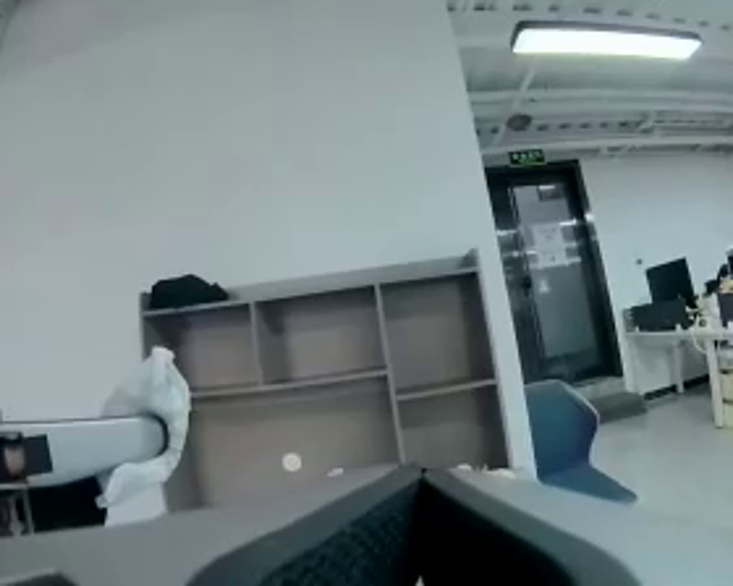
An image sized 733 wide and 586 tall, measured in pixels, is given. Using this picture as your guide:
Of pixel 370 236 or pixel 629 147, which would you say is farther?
pixel 629 147

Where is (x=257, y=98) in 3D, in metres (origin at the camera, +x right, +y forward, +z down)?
(-0.361, 1.170, -0.620)

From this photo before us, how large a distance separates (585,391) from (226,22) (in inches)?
159.97

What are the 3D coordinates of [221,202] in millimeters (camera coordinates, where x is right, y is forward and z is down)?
(-438, 1138, -266)

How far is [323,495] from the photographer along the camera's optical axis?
0.088 metres

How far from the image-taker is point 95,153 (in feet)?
3.928

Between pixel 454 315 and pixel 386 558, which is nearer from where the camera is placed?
pixel 386 558

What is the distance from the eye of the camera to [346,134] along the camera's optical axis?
113.3 cm

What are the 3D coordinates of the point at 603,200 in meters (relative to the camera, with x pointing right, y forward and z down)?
(2.540, 3.674, -0.997)

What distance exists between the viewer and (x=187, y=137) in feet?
3.847

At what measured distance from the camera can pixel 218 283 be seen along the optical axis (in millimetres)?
1110

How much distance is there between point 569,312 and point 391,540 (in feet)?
13.561

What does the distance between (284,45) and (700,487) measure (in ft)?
9.536

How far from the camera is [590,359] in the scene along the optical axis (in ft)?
11.797

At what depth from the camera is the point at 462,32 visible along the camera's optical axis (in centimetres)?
195.7

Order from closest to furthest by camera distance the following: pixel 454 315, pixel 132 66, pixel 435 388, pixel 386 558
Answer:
pixel 386 558
pixel 435 388
pixel 454 315
pixel 132 66

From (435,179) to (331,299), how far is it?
1.514 feet

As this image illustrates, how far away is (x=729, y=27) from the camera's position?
5.857 ft

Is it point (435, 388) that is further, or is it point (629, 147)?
point (629, 147)

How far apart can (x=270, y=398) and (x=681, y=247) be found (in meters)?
4.522

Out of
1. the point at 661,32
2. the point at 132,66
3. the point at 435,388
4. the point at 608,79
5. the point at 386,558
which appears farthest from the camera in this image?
the point at 608,79

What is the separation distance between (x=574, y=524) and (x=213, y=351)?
3.754ft

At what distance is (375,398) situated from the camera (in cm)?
105.3
